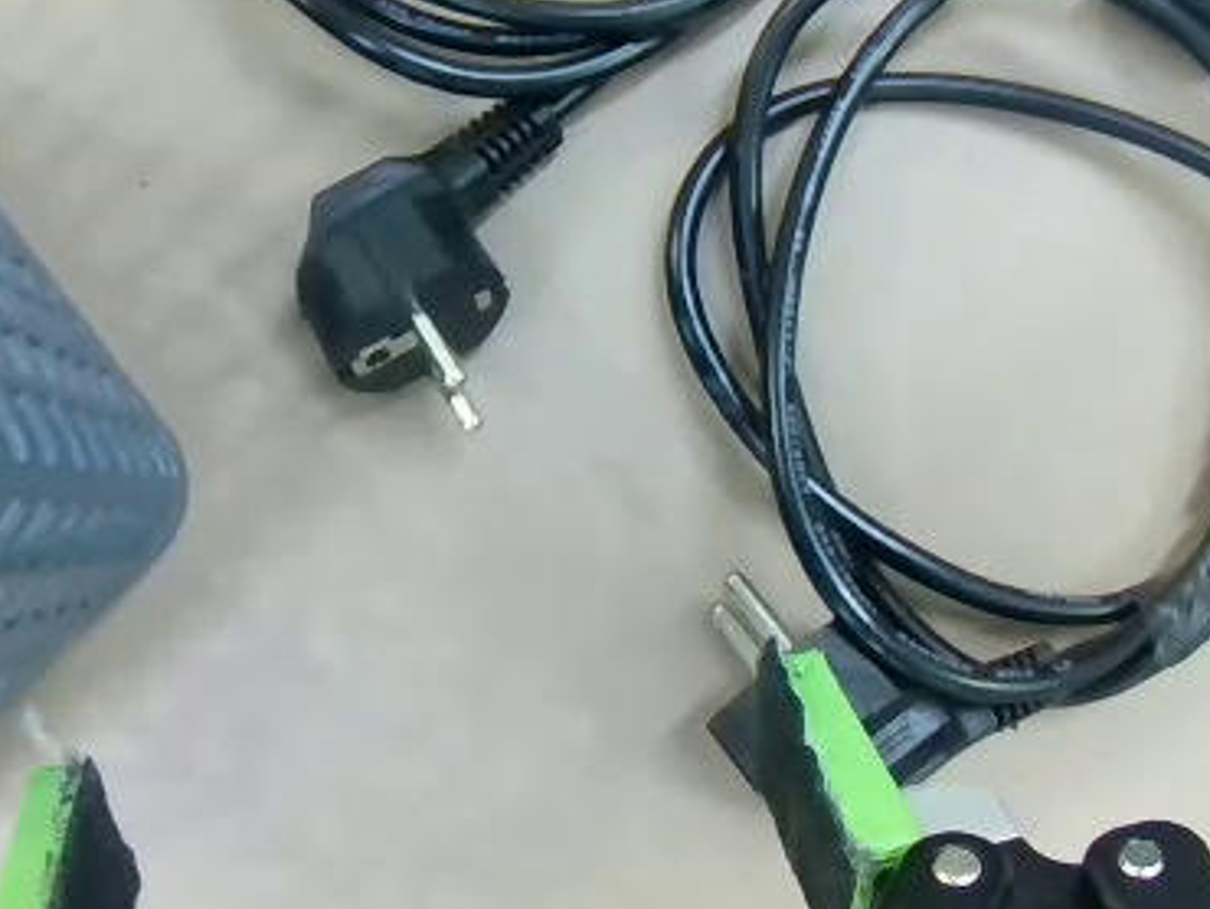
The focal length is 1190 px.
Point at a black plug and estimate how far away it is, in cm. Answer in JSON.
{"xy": [397, 286], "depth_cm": 21.5}
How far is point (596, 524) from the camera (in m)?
0.238
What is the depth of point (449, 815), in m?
0.236
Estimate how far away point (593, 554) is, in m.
0.238
